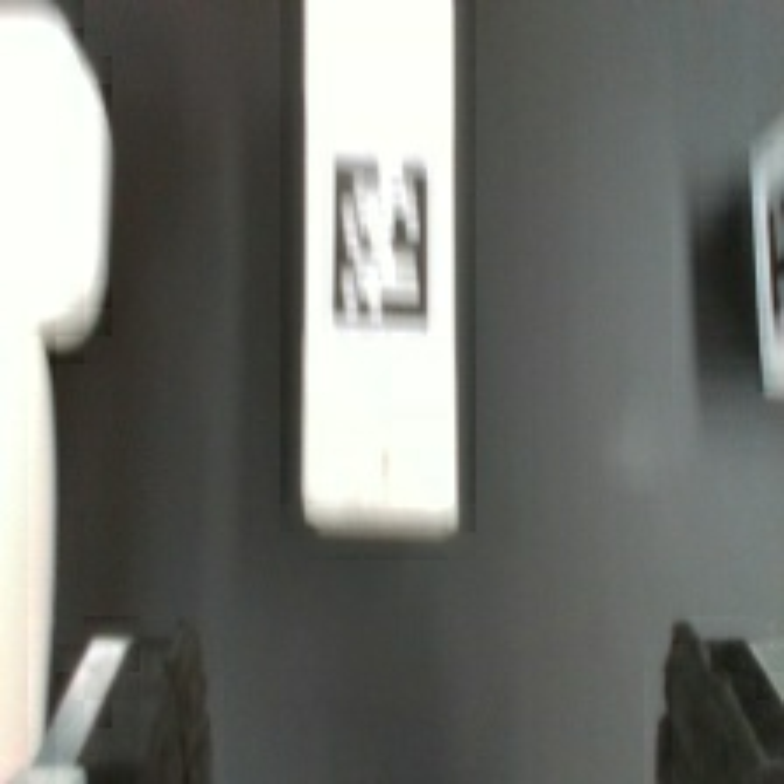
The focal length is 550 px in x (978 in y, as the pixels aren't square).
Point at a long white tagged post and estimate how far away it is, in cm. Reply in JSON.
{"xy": [379, 351], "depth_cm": 10.8}
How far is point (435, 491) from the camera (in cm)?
10.6
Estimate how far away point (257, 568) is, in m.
0.134
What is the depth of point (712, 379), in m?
0.145
